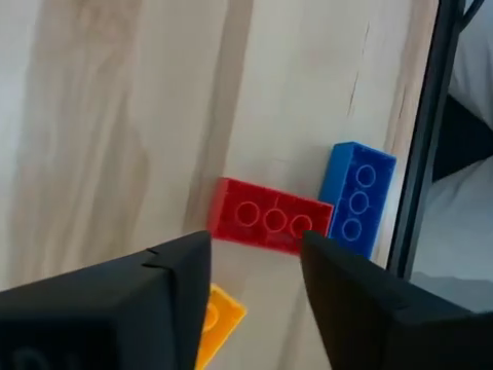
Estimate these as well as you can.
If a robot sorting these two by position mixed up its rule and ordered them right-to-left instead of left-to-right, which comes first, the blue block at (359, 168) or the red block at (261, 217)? the blue block
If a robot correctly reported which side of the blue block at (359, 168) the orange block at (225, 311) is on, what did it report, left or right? left
